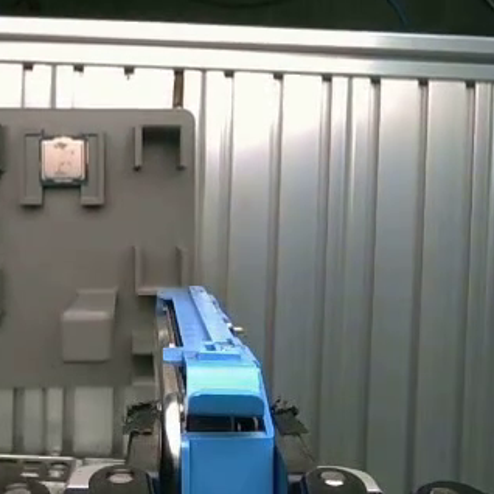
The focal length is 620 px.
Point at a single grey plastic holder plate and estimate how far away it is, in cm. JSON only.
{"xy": [62, 244], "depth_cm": 47.7}
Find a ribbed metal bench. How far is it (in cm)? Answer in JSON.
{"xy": [441, 292], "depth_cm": 49.8}
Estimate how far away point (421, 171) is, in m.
0.50
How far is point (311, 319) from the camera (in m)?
0.49
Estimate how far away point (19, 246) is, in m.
0.48
